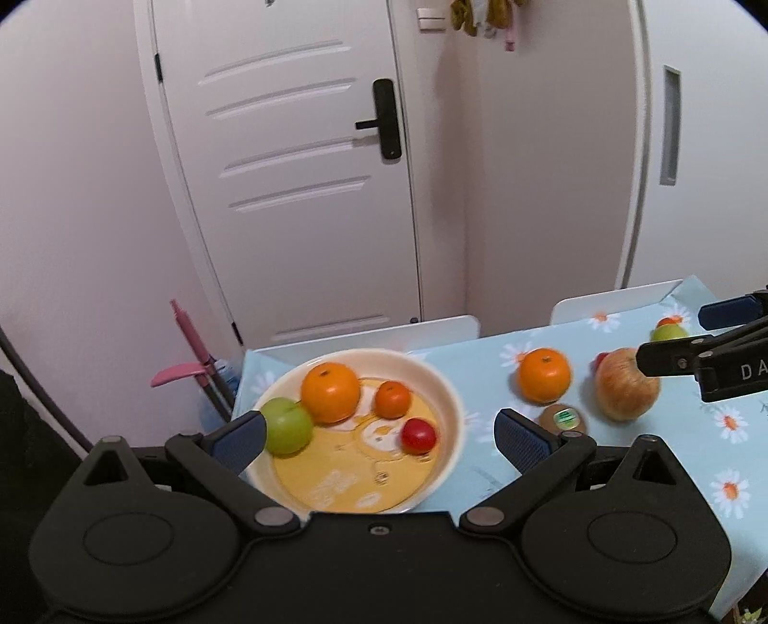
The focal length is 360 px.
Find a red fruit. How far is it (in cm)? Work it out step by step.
Position in the image: (417, 434)
Edges: (400, 436), (436, 436)
Apparent size = 436 - 400 = 36 px
Real size ~ 3.1 cm
Distance = focal length * real size / apparent size = 360 * 3.1 / 36 = 31.0 cm
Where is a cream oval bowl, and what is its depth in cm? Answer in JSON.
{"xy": [382, 365], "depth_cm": 38.6}
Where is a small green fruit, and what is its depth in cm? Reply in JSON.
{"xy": [289, 423], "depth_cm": 30.1}
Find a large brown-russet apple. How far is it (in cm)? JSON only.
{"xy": [625, 390], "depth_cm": 27.3}
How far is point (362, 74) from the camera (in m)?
0.92
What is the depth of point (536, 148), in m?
0.65
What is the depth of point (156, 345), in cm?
90.4
